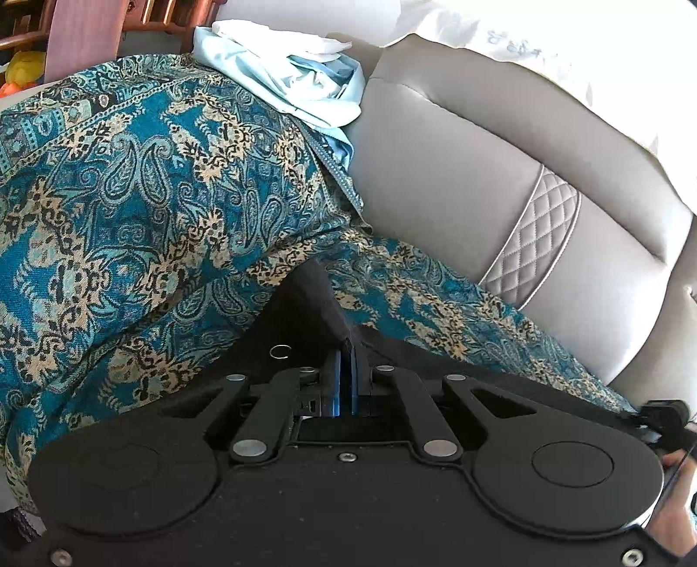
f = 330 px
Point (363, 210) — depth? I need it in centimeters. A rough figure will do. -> around 51 cm
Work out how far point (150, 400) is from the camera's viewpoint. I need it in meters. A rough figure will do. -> around 0.19 m
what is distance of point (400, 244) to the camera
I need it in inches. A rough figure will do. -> around 19 in
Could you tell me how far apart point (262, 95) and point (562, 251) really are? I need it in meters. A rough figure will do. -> around 0.49 m
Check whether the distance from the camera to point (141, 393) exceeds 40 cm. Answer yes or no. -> no
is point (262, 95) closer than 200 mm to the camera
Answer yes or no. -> no
